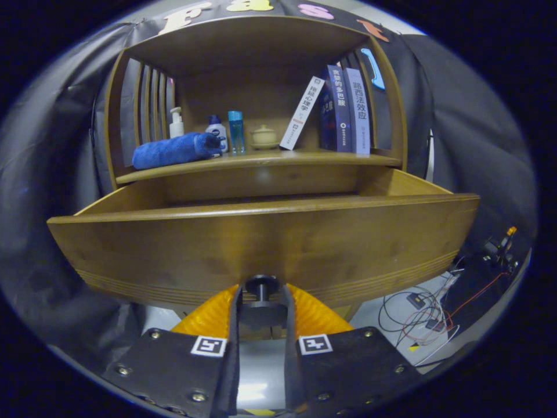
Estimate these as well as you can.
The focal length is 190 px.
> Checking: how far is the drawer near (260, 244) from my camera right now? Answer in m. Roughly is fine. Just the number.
0.13
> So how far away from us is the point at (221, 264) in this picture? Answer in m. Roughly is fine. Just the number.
0.13
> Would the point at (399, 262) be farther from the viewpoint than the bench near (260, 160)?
no
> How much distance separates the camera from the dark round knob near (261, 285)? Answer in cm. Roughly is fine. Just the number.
14
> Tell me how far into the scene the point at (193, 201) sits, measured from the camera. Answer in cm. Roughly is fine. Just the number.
42
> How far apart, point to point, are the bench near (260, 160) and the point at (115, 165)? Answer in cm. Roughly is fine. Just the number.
27
